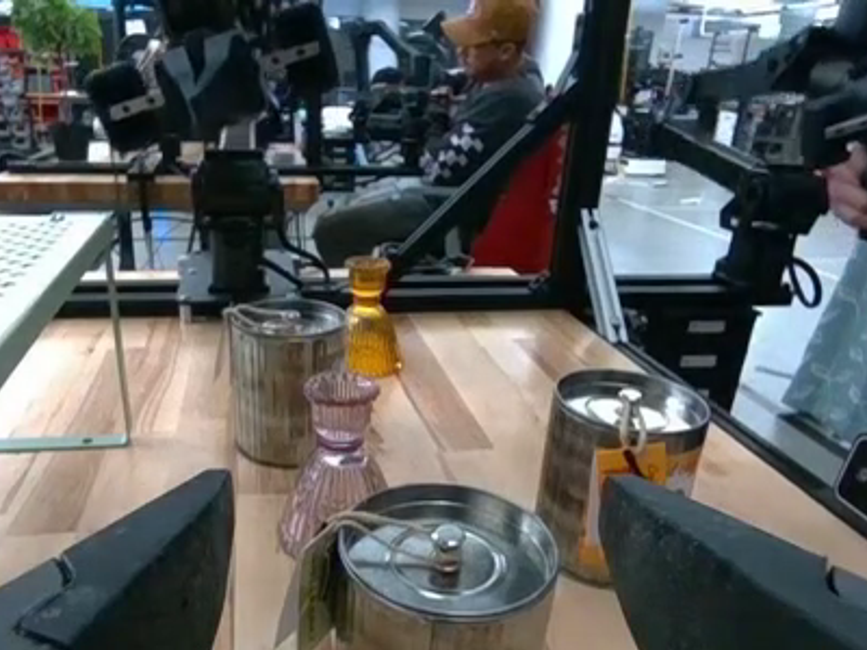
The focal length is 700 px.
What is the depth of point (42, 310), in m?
0.30
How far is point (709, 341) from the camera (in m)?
0.86
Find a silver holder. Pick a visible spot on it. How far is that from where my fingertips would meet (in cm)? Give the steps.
Where the fingertips would meet: pixel (423, 518), depth: about 11.0 cm
Silver holder: pixel (441, 596), depth: about 23.3 cm
Forward = object depth - fingertip depth = 23.3 - 11.0 = 12.3 cm
Right of the fingertips: about 1.7 cm
Down from the fingertips: about 4.8 cm
Distance = sqrt(forward^2 + right^2 + down^2) = sqrt(12.3^2 + 1.7^2 + 4.8^2) = 13.3 cm
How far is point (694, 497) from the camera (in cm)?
46.3
